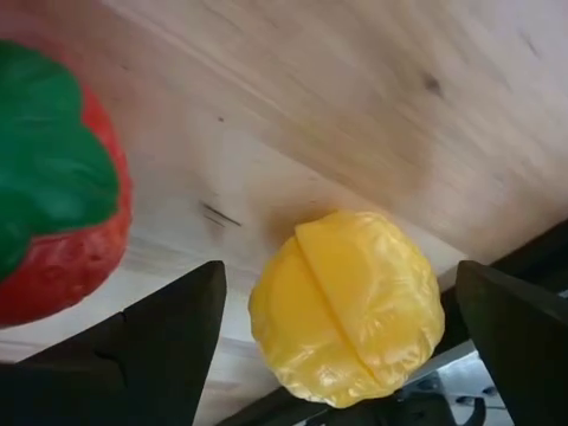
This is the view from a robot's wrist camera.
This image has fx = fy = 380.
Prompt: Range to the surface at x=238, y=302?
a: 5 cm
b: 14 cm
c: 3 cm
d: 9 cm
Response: b

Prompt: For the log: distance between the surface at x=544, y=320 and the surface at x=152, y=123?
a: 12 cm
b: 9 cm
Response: b

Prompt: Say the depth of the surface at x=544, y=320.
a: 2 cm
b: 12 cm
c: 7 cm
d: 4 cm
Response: c

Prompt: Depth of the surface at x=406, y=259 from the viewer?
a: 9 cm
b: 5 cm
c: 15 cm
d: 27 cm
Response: a

